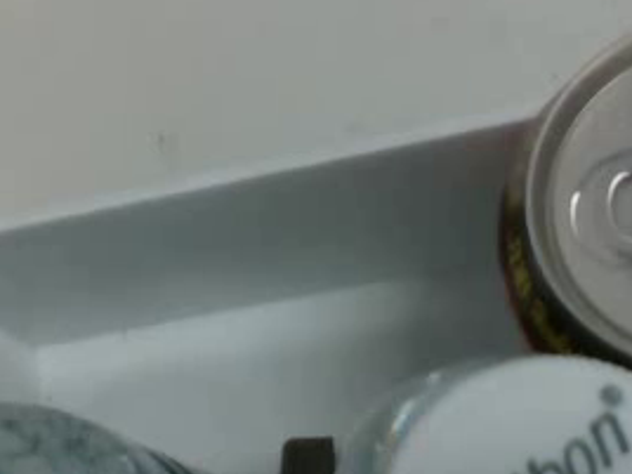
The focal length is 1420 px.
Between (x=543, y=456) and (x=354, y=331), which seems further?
(x=354, y=331)

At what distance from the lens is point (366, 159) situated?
273mm

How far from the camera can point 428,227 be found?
12.13 inches

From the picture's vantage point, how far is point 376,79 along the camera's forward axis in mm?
364

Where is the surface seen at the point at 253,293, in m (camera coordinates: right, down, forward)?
(-0.015, 0.013, 0.339)

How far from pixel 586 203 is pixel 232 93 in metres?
0.164

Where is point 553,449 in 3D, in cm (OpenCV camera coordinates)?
(2.6, 2.3, 15.7)

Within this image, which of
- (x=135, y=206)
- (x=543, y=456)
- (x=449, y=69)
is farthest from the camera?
(x=449, y=69)

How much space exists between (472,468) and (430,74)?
215 millimetres

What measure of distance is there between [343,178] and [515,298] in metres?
0.056

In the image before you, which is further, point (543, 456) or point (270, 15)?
point (270, 15)

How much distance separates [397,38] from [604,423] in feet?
0.722

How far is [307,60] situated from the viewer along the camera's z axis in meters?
0.371

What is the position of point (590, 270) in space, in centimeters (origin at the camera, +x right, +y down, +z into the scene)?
(4.3, 0.5, 22.3)

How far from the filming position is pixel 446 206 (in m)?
0.298

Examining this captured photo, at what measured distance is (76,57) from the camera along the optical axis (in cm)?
38.8

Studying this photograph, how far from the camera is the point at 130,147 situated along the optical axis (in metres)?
0.376

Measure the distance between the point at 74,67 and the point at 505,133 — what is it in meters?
0.158

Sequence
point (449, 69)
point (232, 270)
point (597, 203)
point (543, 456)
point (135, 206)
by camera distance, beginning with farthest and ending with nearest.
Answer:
point (449, 69) → point (232, 270) → point (135, 206) → point (597, 203) → point (543, 456)

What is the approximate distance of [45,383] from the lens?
356 millimetres

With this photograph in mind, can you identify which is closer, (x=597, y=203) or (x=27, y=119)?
(x=597, y=203)

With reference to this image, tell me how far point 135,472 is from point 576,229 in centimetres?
7.9

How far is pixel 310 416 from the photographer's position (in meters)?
0.336
